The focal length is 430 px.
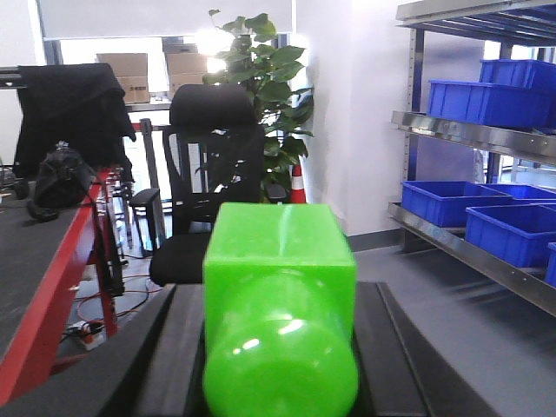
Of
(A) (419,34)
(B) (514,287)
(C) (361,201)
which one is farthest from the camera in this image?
(C) (361,201)

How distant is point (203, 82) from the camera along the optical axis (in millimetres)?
2475

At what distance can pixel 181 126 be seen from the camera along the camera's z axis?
76.29 inches

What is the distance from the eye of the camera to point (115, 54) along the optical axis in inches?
93.70

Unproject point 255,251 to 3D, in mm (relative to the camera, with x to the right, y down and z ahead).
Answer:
(-2, 13, 87)

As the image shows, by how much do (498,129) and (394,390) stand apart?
1808mm

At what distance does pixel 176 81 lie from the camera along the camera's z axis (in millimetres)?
2546

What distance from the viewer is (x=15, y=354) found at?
2.195 feet

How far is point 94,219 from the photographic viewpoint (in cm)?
136.1

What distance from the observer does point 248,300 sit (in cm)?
8.0

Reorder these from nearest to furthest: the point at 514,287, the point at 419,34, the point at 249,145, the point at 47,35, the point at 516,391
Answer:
the point at 516,391, the point at 514,287, the point at 249,145, the point at 419,34, the point at 47,35

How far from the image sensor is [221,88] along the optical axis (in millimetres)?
1936

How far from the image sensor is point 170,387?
0.077m

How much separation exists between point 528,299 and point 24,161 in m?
1.999

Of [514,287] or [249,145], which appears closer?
[514,287]

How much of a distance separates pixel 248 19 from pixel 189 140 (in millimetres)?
1083

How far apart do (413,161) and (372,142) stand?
0.246 m

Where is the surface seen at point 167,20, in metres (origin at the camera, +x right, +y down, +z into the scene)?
(-0.658, -1.106, 2.809)

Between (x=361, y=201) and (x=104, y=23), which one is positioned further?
(x=104, y=23)

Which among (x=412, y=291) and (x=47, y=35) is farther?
(x=47, y=35)

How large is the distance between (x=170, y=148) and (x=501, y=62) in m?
1.627

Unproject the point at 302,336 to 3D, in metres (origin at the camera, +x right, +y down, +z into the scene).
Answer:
(0.006, 0.026, 0.075)

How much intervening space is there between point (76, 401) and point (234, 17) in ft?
10.007
